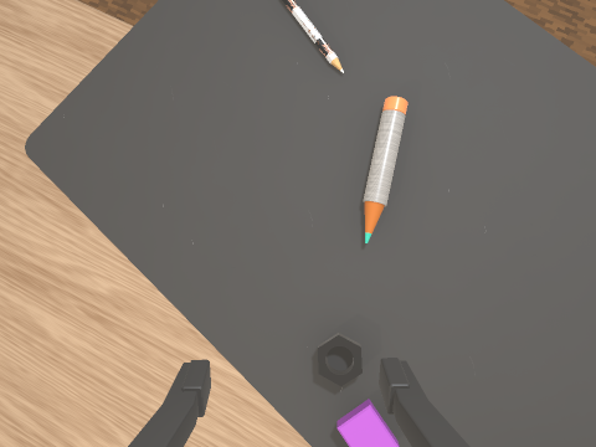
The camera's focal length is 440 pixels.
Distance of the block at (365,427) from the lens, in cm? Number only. 31.6
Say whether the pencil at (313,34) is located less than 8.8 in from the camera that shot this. no
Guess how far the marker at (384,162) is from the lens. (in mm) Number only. 341
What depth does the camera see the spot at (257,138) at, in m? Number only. 0.374
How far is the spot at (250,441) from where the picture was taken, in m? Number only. 0.343
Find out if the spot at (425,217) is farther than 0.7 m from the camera no
